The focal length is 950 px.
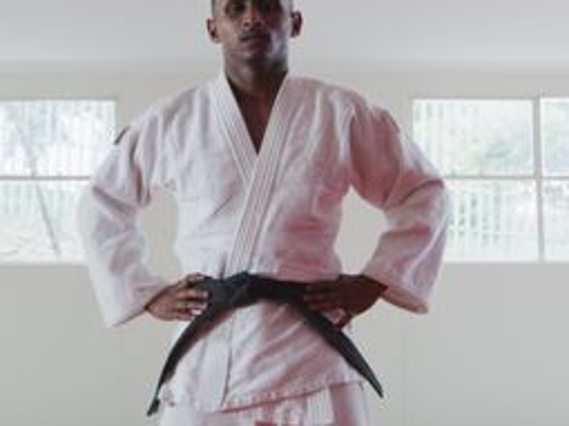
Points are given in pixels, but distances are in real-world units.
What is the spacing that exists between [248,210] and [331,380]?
0.31 m

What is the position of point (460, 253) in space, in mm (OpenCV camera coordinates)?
(1274, 292, 6968)

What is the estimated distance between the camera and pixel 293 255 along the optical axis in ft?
5.21

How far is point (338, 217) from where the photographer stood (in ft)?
5.50

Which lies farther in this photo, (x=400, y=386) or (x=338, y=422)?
(x=400, y=386)

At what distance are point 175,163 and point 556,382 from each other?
573 cm

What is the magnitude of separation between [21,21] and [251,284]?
15.6 feet

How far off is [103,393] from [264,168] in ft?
17.7

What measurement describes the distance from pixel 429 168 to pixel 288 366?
1.57 feet

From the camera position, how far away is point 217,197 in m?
1.63

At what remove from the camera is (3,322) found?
673cm

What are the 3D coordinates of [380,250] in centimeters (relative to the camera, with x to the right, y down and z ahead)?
(17, 7, 171)

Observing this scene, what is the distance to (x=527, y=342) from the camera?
6869mm

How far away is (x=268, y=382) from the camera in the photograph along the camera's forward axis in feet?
4.95

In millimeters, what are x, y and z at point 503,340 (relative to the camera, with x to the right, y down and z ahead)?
(1554, 907, 6855)

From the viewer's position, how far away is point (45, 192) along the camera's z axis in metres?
6.88

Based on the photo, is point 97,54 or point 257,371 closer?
point 257,371

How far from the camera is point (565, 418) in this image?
683 cm

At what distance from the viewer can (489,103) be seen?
7122 millimetres

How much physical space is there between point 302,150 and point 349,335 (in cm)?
33
